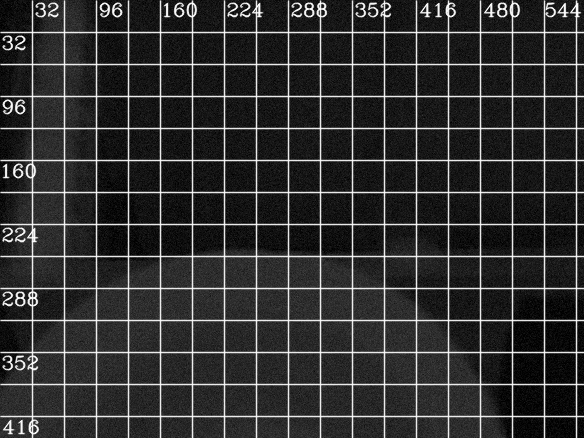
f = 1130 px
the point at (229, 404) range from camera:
4.5 in
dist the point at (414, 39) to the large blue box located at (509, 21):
1.3 in
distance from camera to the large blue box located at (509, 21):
14.3 in
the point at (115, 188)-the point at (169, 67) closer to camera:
the point at (169, 67)
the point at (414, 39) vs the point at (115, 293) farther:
the point at (414, 39)
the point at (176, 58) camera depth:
15.2 in
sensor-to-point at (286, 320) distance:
4.5 in
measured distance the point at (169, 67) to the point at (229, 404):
11.3 in
